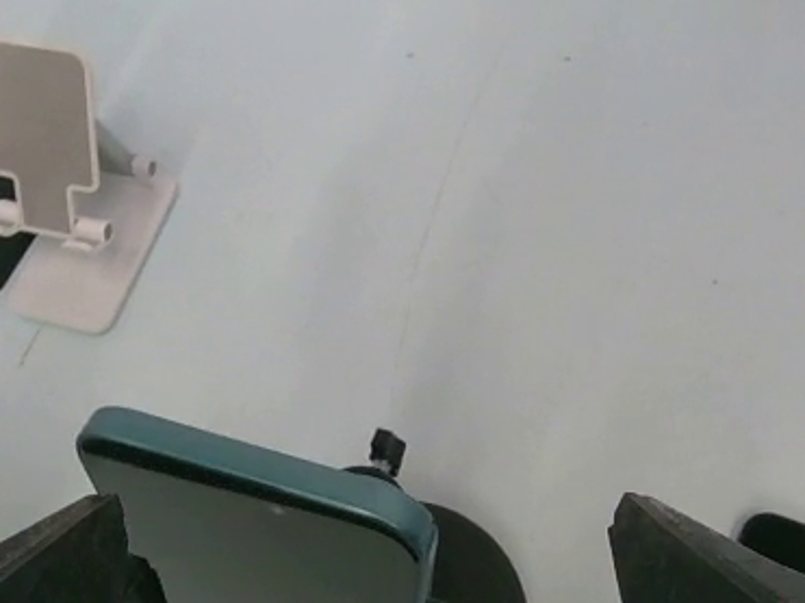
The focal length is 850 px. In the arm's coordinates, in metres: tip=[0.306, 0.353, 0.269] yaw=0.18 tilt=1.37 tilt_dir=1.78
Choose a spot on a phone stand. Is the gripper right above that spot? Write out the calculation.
Phone stand: at (46, 133)
Spot straight below the gripper: (365, 518)
Error right in the image ≈ -0.183 m
Error up in the image ≈ 0.264 m
Image right, in the arm's axes = (cos(yaw), sin(yaw)) = (cos(0.18), sin(0.18)) = (0.984, 0.179)
Image up, in the arm's axes = (-sin(yaw), cos(yaw)) = (-0.179, 0.984)
Move = error right * image right + error up * image up = -0.183 * (0.984, 0.179) + 0.264 * (-0.179, 0.984) = (-0.227, 0.227) m
Target = tip + move = (0.306, 0.353) + (-0.227, 0.227) = (0.079, 0.580) m
Distance to move = sqrt((-0.227)^2 + 0.227^2) = 0.321 m
Lined up (within 0.02 m)? 0.321 >= 0.02, so no
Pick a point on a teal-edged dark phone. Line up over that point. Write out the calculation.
Teal-edged dark phone: at (291, 562)
Spot straight below the gripper: (365, 518)
Error right in the image ≈ -0.018 m
Error up in the image ≈ -0.001 m
Image right, in the arm's axes = (cos(yaw), sin(yaw)) = (cos(0.18), sin(0.18)) = (0.984, 0.179)
Image up, in the arm's axes = (-sin(yaw), cos(yaw)) = (-0.179, 0.984)
Move = error right * image right + error up * image up = -0.018 * (0.984, 0.179) + (-0.001) * (-0.179, 0.984) = (-0.018, -0.004) m
Target = tip + move = (0.306, 0.353) + (-0.018, -0.004) = (0.288, 0.349) m
Distance to move = sqrt((-0.018)^2 + (-0.004)^2) = 0.018 m
Lined up before the move (within 0.02 m)? 0.018 < 0.02, so yes
